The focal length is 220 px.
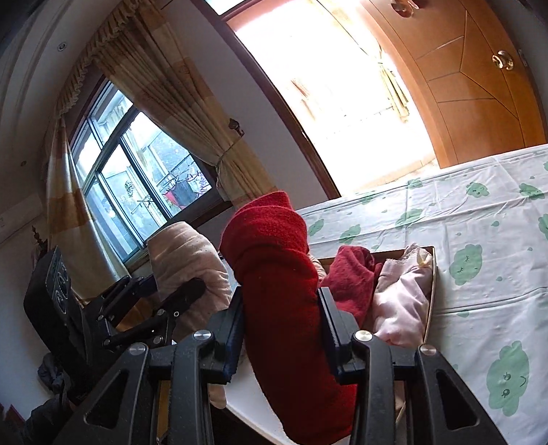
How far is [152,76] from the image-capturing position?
0.991 meters

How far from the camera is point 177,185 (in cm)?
151.7

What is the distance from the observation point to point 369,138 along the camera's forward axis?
2268 millimetres

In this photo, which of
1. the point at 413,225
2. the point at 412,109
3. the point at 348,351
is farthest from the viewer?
the point at 412,109

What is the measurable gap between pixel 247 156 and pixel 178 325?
111.1 cm

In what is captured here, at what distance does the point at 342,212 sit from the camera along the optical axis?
1.693ft

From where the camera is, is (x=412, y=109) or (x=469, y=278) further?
(x=412, y=109)

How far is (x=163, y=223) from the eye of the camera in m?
1.684

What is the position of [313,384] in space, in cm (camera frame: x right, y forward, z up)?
(1.6, 7.5, -6.8)

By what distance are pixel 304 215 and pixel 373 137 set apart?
2.154 m

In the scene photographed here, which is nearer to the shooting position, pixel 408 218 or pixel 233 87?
pixel 408 218

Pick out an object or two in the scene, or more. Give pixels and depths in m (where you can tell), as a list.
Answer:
- bed [477,240]
- drawer [432,269]: 0.187 m
- red roll [274,276]: 0.095 m

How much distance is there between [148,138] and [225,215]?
864mm

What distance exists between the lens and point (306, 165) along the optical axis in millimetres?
1185

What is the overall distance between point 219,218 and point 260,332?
1318 millimetres

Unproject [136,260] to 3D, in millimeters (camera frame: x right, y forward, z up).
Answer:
(-1273, 1755, -331)

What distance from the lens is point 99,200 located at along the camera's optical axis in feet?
5.729

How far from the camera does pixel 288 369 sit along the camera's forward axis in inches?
3.15
